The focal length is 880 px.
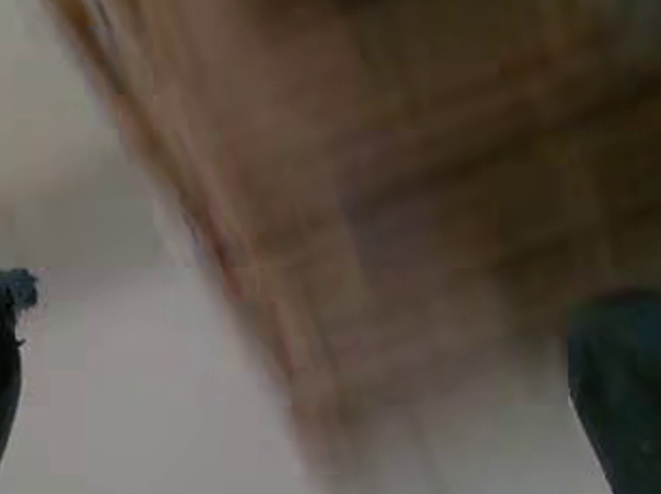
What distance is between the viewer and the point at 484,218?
2.696ft

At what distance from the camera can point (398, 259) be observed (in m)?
0.807

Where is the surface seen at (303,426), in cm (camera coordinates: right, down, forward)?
(-2.8, 17.3, 85.5)

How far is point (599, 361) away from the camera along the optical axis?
0.098 metres

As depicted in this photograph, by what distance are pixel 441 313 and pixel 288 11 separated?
322mm

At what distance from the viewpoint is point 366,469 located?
32.11 inches

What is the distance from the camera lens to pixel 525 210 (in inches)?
32.77

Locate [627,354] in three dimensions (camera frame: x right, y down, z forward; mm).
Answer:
(29, 11, 91)

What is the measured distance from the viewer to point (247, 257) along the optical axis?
0.732 metres

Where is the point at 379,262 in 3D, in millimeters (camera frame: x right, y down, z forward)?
(42, 14, 800)

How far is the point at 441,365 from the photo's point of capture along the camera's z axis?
863 millimetres

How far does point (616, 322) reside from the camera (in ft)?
0.313

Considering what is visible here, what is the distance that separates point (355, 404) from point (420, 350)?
0.265 ft

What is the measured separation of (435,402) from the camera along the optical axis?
2.763ft

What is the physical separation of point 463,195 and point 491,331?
146 millimetres
